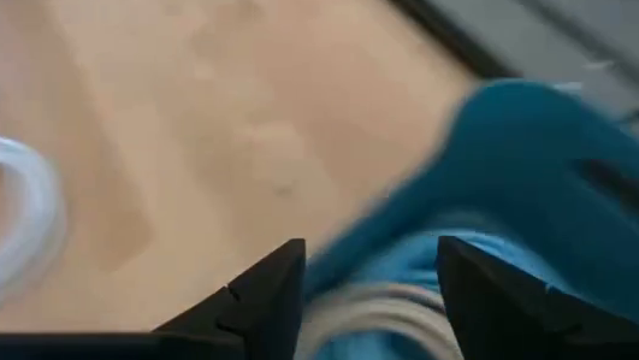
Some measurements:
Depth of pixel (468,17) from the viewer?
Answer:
37.8cm
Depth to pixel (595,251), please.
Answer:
22.7cm
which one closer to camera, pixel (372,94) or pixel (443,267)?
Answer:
Pixel (443,267)
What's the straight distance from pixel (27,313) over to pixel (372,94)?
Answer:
31.7cm
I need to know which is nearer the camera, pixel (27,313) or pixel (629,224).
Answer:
Pixel (629,224)
